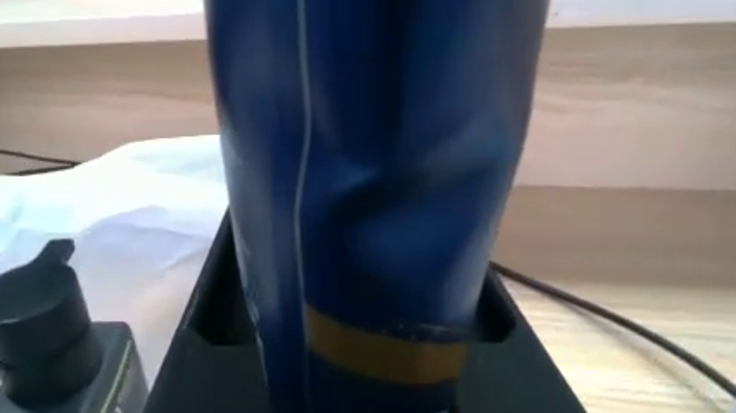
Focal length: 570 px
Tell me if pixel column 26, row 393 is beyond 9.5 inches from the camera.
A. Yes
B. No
B
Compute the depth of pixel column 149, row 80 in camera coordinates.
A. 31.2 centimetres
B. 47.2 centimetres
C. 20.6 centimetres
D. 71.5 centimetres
B
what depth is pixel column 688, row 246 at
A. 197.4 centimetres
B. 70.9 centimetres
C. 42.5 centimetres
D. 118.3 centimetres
C
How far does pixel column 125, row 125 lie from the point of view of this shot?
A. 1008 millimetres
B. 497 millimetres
B
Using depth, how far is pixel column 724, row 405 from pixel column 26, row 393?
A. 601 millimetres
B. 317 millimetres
B
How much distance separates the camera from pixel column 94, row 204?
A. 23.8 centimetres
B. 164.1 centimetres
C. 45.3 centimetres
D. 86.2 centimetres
A
